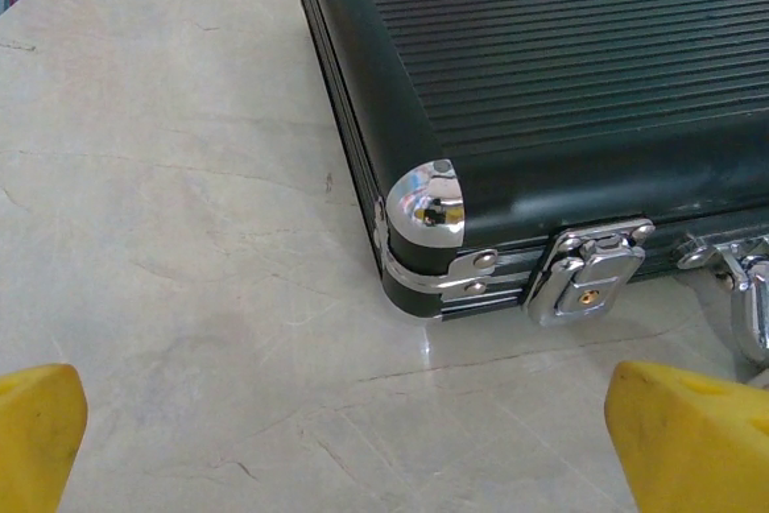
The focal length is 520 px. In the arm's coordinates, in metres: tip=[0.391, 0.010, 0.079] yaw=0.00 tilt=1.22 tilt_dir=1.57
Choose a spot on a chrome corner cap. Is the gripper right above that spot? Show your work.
Chrome corner cap: at (424, 203)
Spot straight below the gripper: (343, 488)
Gap right in the picture ≈ 0.019 m
Gap up in the picture ≈ 0.044 m
Picture right, in the arm's axes = (cos(yaw), sin(yaw)) = (cos(0.00), sin(0.00)) = (1.000, 0.000)
Picture up, in the arm's axes = (-sin(yaw), cos(yaw)) = (0.000, 1.000)
Move = gap right × picture right + gap up × picture up = 0.019 × (1.000, 0.000) + 0.044 × (0.000, 1.000) = (0.019, 0.044) m
Goal = tip + move = (0.391, 0.010) + (0.019, 0.044) = (0.410, 0.054) m
Distance to move = √(0.019² + 0.044²) = 0.048 m
Lined up (within 0.02 m)? 0.048 ≥ 0.02, so no
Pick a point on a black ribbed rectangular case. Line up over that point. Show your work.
Black ribbed rectangular case: at (545, 50)
Spot straight below the gripper: (343, 488)
Gap right in the picture ≈ 0.061 m
Gap up in the picture ≈ 0.098 m
Picture right, in the arm's axes = (cos(yaw), sin(yaw)) = (cos(0.00), sin(0.00)) = (1.000, 0.000)
Picture up, in the arm's axes = (-sin(yaw), cos(yaw)) = (0.000, 1.000)
Move = gap right × picture right + gap up × picture up = 0.061 × (1.000, 0.000) + 0.098 × (0.000, 1.000) = (0.061, 0.098) m
Goal = tip + move = (0.391, 0.010) + (0.061, 0.098) = (0.452, 0.108) m
Distance to move = √(0.061² + 0.098²) = 0.115 m
Lined up to begin with (within 0.02 m)? 0.115 ≥ 0.02, so no
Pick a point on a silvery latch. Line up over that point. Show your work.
Silvery latch: at (591, 261)
Spot straight below the gripper: (343, 488)
Gap right in the picture ≈ 0.064 m
Gap up in the picture ≈ 0.040 m
Picture right, in the arm's axes = (cos(yaw), sin(yaw)) = (cos(0.00), sin(0.00)) = (1.000, 0.000)
Picture up, in the arm's axes = (-sin(yaw), cos(yaw)) = (0.000, 1.000)
Move = gap right × picture right + gap up × picture up = 0.064 × (1.000, 0.000) + 0.040 × (0.000, 1.000) = (0.064, 0.040) m
Goal = tip + move = (0.391, 0.010) + (0.064, 0.040) = (0.455, 0.050) m
Distance to move = √(0.064² + 0.040²) = 0.075 m
Lined up to begin with (within 0.02 m)? 0.075 ≥ 0.02, so no
